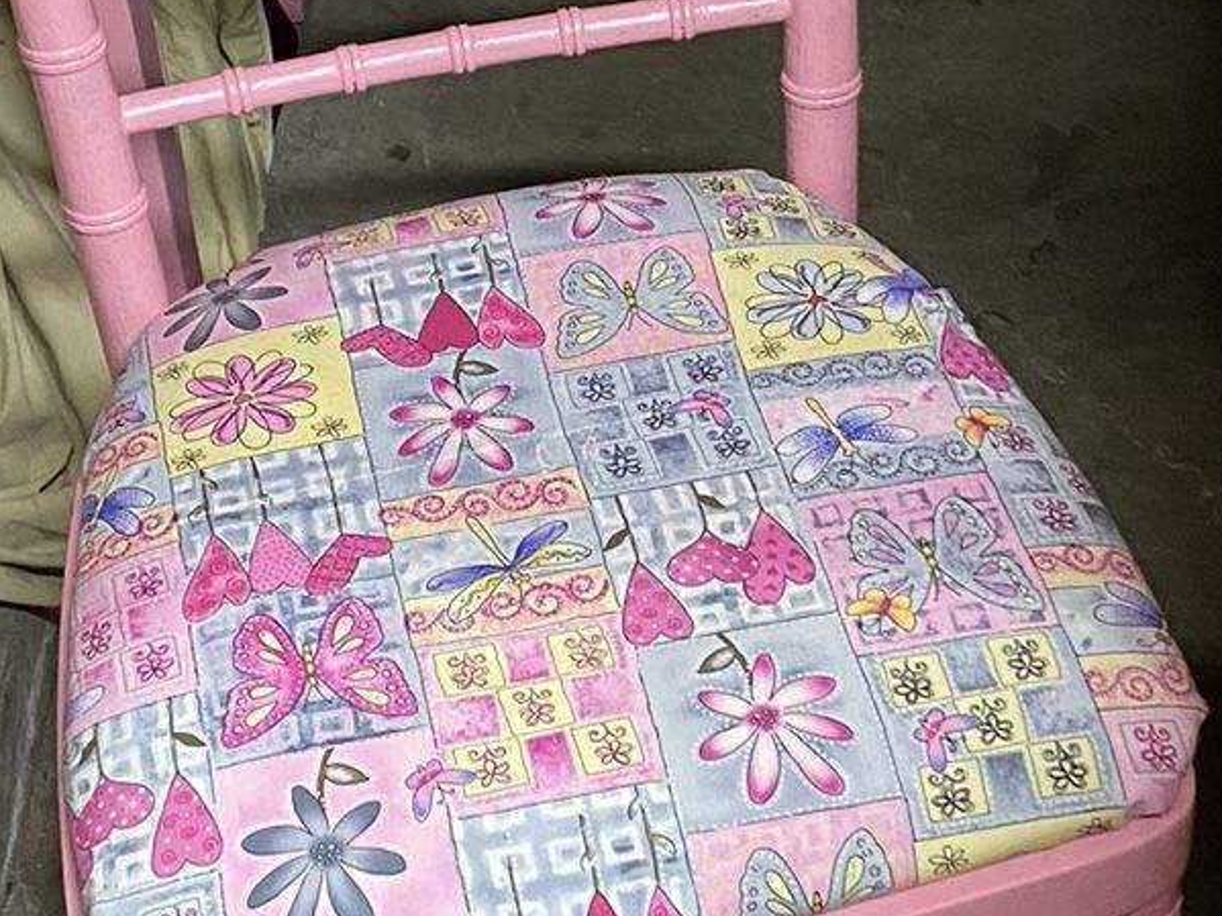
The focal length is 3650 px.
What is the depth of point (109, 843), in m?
1.322
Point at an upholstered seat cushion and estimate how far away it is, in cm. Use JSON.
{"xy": [574, 608], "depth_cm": 137.2}
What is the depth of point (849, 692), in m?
1.347
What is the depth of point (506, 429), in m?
1.446
